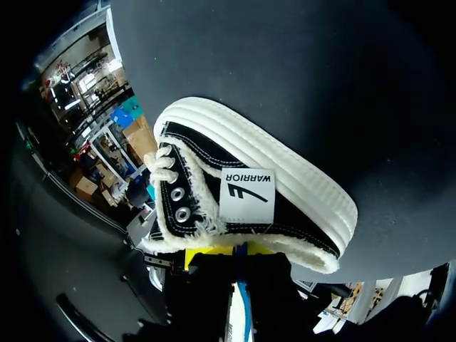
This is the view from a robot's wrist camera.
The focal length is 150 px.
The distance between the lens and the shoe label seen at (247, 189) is 9.3 centimetres.
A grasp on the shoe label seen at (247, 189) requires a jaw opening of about 3.4 centimetres.
